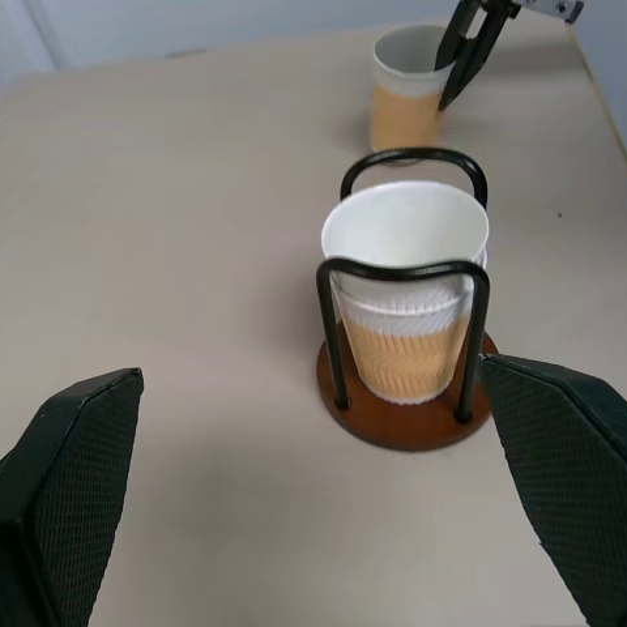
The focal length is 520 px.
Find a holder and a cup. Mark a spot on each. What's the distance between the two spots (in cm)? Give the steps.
Holder: at (435, 423), depth ≈ 26.5 cm
Cup: at (409, 85), depth ≈ 37.0 cm
Offset across the image ≈ 22.4 cm
Depth offset = 37.0 - 26.5 = 10.5 cm
Total distance = √(offset across the image² + depth offset²) = √(22.4² + 10.5²) = 24.7 cm
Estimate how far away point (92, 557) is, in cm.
7.5
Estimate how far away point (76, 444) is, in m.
0.072
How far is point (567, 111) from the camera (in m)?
0.429
